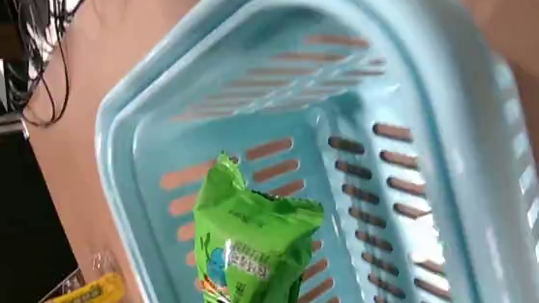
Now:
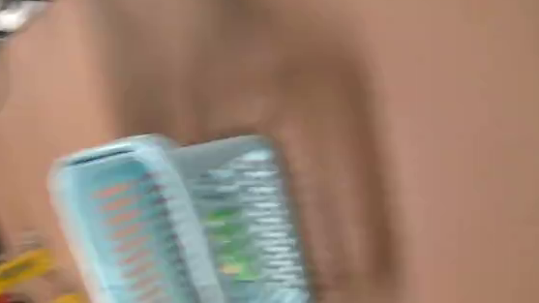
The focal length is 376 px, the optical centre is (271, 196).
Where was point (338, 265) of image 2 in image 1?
out of view
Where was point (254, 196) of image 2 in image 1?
hidden
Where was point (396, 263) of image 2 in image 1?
out of view
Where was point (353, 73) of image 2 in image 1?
out of view
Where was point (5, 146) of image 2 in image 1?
[73, 154]
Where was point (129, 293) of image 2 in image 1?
out of view
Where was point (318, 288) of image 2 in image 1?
out of view
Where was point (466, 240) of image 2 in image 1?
out of view
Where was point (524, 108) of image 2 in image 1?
out of view
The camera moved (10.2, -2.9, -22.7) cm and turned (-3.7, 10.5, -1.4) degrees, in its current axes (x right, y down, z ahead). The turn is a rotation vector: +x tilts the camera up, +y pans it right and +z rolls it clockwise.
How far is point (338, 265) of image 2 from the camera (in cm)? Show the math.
Same point in image 1: out of view, so can't triangulate
Estimated depth ≈ 47.1 cm
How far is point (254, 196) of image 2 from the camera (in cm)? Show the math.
Same point in image 1: hidden, so can't triangulate
Estimated depth ≈ 50.5 cm
